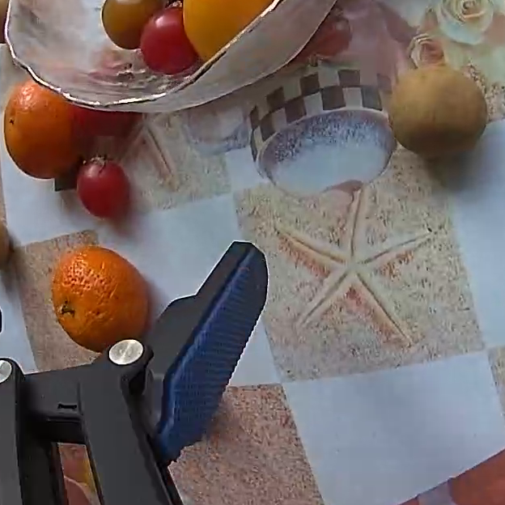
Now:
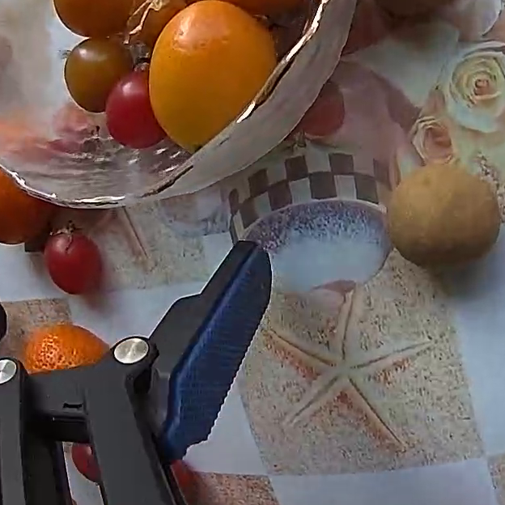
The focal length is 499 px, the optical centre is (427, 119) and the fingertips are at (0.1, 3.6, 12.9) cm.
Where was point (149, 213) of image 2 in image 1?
[176, 137]
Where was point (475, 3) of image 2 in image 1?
out of view
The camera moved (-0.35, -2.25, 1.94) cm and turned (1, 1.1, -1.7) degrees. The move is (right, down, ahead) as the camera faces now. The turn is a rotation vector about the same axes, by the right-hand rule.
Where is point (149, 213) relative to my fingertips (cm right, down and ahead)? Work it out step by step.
In image 1: (176, 137)
Lens distortion: too large to triangulate
Estimated depth ≈ 13.4 cm
Right of the camera ≈ -8.5 cm
Down from the camera ≈ 2.9 cm
From the fingertips = (right, down, depth) − fingertips = (-8.5, 2.9, 13.4) − (0.1, 3.6, 12.9) = (-8.6, -0.7, 0.5) cm
Would closing now pinch that exact spot? no
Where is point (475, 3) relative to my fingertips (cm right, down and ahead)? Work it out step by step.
In image 1: out of view, so can't triangulate
Estimated depth ≈ 13.4 cm
Right of the camera = (x − centre x) × depth ÷ focal length = (475 − 427) × 13.4 ÷ 499 = 1.3 cm
Down from the camera = (y − centre y) × depth ÷ focal length = (3 − 119) × 13.4 ÷ 499 = -3.1 cm
From the fingertips = (right, down, depth) − fingertips = (1.3, -3.1, 13.4) − (0.1, 3.6, 12.9) = (1.2, -6.7, 0.5) cm
Would closing now pinch that exact spot? no
